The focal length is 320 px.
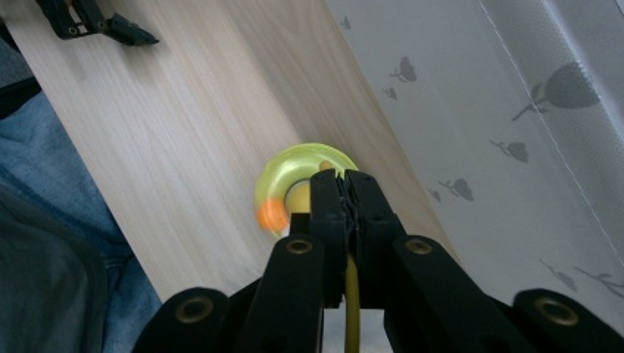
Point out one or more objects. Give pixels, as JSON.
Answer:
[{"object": "ring", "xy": [298, 189]}, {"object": "thin yellow cord", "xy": [352, 293]}]

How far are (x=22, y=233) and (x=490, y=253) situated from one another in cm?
40.9

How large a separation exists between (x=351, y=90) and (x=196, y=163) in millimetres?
165

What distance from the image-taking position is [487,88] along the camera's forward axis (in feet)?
0.525

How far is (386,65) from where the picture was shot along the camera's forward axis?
254mm

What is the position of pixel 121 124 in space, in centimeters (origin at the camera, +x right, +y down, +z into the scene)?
(-18.0, -4.9, 30.1)

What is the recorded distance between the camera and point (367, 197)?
94mm

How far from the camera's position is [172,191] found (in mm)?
302

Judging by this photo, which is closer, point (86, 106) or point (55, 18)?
point (55, 18)

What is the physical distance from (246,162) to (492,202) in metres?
0.207

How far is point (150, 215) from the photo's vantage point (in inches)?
11.81

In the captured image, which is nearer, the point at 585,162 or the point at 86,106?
the point at 585,162

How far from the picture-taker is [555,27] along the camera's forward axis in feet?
0.381

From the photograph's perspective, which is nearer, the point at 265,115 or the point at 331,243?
the point at 331,243

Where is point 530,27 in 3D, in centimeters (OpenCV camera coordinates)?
(8.5, -5.8, 12.4)

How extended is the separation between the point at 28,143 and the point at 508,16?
39.7cm

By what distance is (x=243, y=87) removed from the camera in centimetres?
30.8

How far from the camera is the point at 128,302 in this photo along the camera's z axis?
1.087 feet
